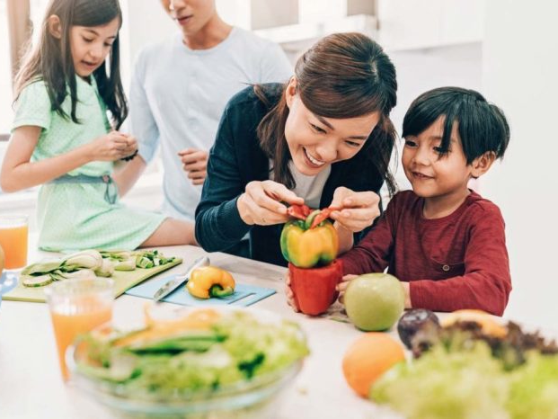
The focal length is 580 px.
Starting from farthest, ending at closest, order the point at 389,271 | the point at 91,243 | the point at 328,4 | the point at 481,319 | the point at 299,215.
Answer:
the point at 328,4 > the point at 91,243 > the point at 389,271 > the point at 299,215 > the point at 481,319

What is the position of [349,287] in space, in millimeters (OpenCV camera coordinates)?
(122, 134, 1003)

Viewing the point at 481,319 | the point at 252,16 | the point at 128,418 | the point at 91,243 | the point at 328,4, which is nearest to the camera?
the point at 128,418

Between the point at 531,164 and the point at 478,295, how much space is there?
1.12 meters

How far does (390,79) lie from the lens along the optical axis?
1199mm

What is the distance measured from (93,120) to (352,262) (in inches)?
42.2

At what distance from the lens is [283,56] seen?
2104 mm

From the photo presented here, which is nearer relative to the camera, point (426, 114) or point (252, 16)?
point (426, 114)

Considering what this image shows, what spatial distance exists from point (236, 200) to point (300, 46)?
2.01m

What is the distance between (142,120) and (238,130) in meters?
0.85

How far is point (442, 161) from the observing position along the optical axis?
4.04ft

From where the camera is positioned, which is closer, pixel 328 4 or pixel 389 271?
pixel 389 271

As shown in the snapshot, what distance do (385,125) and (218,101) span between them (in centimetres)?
92

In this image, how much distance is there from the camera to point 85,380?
0.59 meters

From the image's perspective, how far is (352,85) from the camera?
1128 mm

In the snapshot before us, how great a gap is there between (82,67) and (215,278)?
1.03 meters

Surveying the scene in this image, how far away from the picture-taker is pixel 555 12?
1928 millimetres

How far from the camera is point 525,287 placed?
2.08 m

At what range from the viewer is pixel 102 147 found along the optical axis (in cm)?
170

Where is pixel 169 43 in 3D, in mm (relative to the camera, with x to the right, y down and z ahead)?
(-404, -610, 2143)

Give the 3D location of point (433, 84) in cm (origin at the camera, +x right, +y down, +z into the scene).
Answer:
(75, -61, 284)

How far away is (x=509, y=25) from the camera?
204cm

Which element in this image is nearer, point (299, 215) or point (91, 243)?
point (299, 215)
